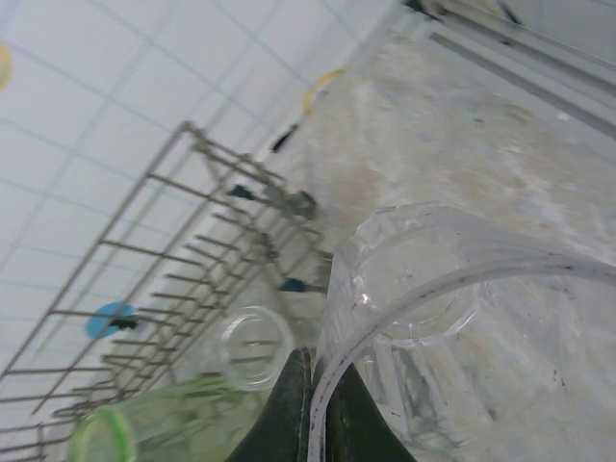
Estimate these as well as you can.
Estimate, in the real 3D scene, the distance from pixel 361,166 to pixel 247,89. Roughly 6.5 inches.
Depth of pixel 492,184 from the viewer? I'd say 12.3 inches.
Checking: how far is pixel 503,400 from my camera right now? That's 6.1 inches.
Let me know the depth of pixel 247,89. Roughly 17.4 inches from the viewpoint.
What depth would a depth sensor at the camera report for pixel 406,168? 14.4 inches, roughly.
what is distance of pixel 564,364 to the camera Maybe 5.6 inches.
